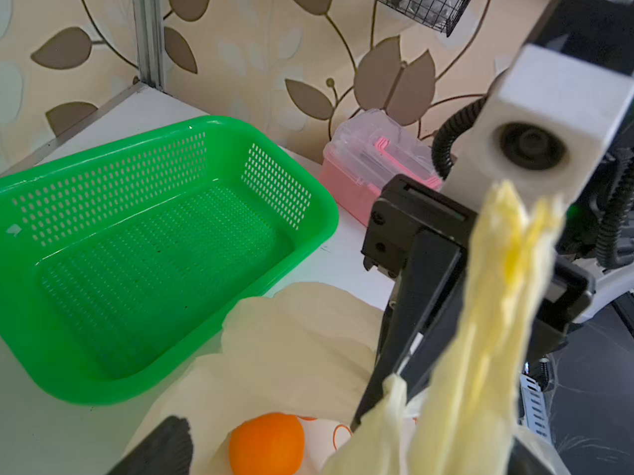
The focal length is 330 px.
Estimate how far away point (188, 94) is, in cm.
73.7
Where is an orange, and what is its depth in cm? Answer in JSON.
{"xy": [273, 463], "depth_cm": 30.1}
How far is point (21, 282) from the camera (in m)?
0.370
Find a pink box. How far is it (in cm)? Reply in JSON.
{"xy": [373, 150], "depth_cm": 56.4}
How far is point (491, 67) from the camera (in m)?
0.566
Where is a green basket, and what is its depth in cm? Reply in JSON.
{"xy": [107, 251], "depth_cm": 43.5}
